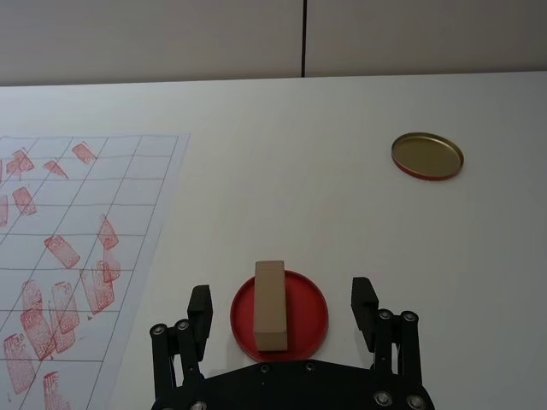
Estimate the distance that separates the paper @ (x=129, y=183) and the point at (x=213, y=28). A rough figure will do.
approximately 0.21 metres
What's the z-distance of the paper @ (x=129, y=183) from the camera? A rough figure will do.
approximately 0.32 metres
Distance to the point at (x=420, y=249) exceeds distance to the point at (x=231, y=338) by how much? A rough figure will do.
approximately 0.04 metres
How much more distant from the viewpoint is the point at (x=213, y=28) than the point at (x=64, y=254)? A rough figure will do.
approximately 0.12 metres
Estimate depth: the stamp @ (x=271, y=306). A rough figure will do.
approximately 0.20 metres
As seen in the photo, which lies farther from the camera: the red disc @ (x=309, y=319) or the point at (x=47, y=179)?
the point at (x=47, y=179)
What's the distance from my viewpoint to the point at (x=453, y=298)? A rough figure will do.
approximately 0.24 metres
Distance of the point at (x=61, y=160) from the lens? A rough figure will do.
approximately 0.34 metres
